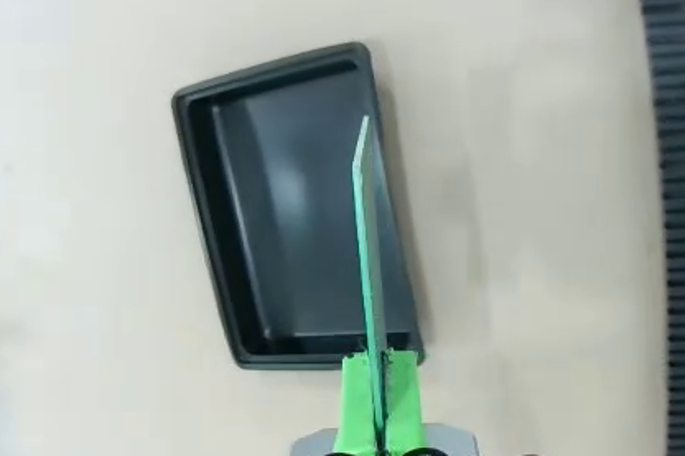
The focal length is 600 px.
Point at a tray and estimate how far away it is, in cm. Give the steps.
Position in the image: (269, 132)
Edge pixels: (267, 63), (328, 365)
Size in pixels = √((328 - 267)² + (365 - 63)²) = 308 px
True size ≈ 18.8 cm
Distance from the camera = focal length · true size / size in pixels = 600 · 18.8 / 308 = 36.6 cm
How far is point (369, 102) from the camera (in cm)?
31.4
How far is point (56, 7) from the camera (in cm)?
40.1
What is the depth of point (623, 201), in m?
0.317
